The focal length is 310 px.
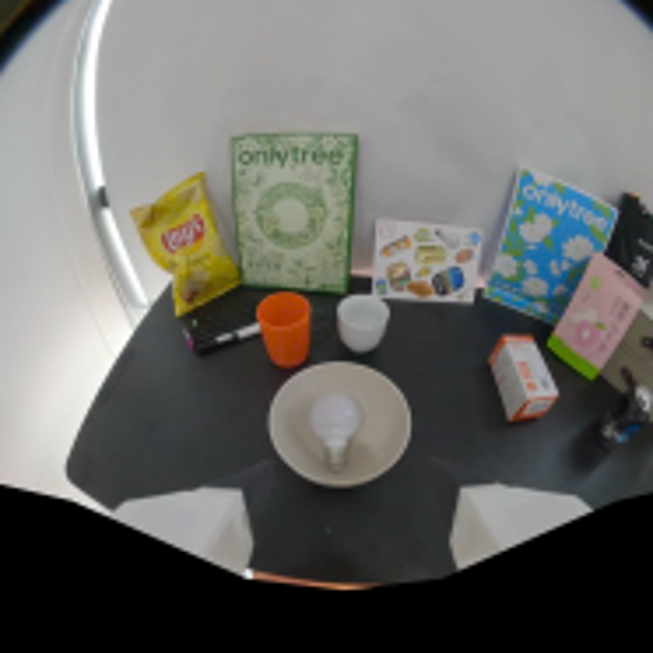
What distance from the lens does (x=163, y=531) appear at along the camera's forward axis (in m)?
0.070

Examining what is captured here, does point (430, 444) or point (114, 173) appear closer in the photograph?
point (430, 444)

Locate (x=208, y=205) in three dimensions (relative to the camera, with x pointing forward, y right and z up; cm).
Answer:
(50.3, -21.9, 21.9)

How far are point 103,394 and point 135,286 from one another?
0.390 m

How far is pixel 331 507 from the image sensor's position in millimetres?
304

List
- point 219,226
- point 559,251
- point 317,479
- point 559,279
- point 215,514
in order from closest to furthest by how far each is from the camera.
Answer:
point 215,514, point 317,479, point 559,251, point 559,279, point 219,226

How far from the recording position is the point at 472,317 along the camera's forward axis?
532 millimetres

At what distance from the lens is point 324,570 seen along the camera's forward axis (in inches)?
9.75

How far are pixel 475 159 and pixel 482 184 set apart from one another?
0.161 feet

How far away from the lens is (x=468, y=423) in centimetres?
37.6

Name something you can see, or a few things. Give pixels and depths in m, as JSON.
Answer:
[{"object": "dark tabletop", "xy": [163, 412], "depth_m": 0.388}]

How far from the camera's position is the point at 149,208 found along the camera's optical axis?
42.4 cm

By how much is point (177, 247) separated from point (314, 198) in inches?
9.85

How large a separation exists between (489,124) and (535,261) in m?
0.265

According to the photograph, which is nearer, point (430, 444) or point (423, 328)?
point (430, 444)

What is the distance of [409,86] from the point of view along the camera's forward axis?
342mm

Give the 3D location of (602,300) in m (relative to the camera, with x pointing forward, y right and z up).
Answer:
(0.361, 0.469, 0.040)

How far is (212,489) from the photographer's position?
0.107 m
